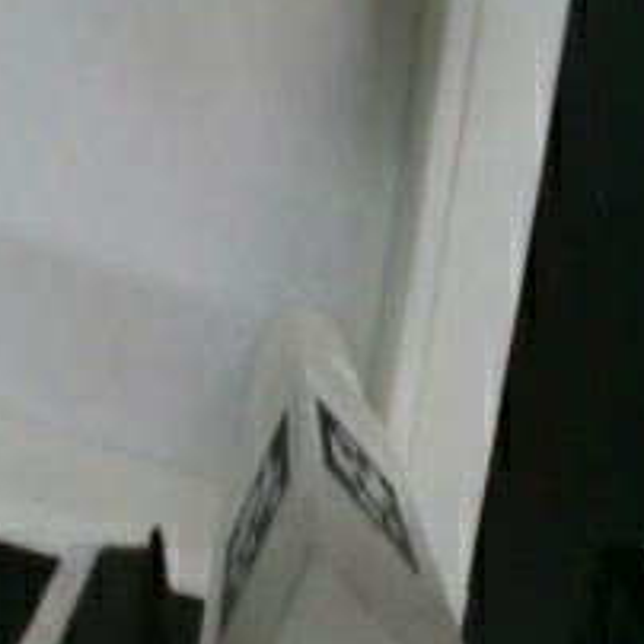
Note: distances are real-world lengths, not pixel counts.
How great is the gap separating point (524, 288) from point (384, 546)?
96 millimetres

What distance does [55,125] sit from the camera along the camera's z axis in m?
0.135

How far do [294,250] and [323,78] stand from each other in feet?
0.092

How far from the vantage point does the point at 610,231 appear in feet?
0.502

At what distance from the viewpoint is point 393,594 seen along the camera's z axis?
70 mm

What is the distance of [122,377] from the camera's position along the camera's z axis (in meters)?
0.146

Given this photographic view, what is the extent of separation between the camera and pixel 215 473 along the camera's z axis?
15.1 cm

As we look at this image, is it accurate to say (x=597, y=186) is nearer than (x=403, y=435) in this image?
No

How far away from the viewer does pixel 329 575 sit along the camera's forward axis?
0.061 m

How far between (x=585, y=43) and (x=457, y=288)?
0.208 ft

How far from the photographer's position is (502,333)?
0.125m

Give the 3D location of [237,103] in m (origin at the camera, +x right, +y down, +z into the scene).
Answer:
(-0.023, -0.034, 0.138)

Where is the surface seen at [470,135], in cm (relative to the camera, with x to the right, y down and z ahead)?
(3.5, -2.5, 11.9)

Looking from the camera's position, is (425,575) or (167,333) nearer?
(425,575)

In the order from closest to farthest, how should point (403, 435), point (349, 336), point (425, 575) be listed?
point (425, 575)
point (403, 435)
point (349, 336)

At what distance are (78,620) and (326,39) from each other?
100 millimetres

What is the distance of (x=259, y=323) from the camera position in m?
0.147

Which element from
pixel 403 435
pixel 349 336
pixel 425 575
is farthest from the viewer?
pixel 349 336

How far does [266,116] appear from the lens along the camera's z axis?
0.139 metres

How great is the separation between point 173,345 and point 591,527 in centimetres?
13.8

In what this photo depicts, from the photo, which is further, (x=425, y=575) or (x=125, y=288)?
(x=125, y=288)

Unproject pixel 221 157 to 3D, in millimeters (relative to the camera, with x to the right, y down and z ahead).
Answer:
(-28, -26, 140)

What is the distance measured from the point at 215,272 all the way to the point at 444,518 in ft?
0.241
